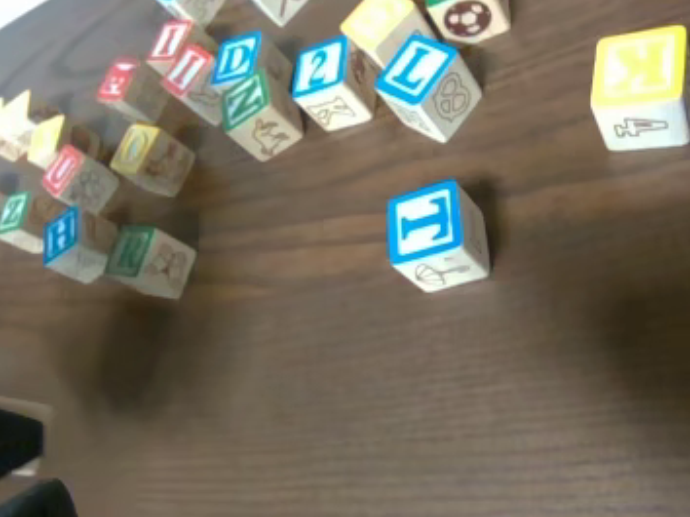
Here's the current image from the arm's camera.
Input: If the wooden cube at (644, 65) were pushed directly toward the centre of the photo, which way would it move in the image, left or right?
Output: left
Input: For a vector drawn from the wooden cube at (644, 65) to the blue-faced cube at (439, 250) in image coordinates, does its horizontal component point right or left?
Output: left
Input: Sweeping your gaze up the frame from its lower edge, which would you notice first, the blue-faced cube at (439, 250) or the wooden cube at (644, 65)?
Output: the blue-faced cube
